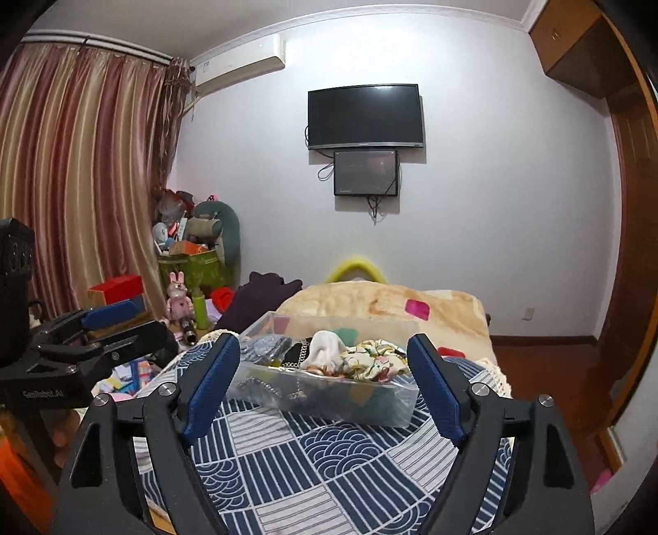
Check whether point <155, 242> lies at a greater depth than the beige blanket @ <391, 301>. (Use 'unknown' if it's out of view.)

Yes.

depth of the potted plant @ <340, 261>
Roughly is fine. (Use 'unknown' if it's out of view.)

unknown

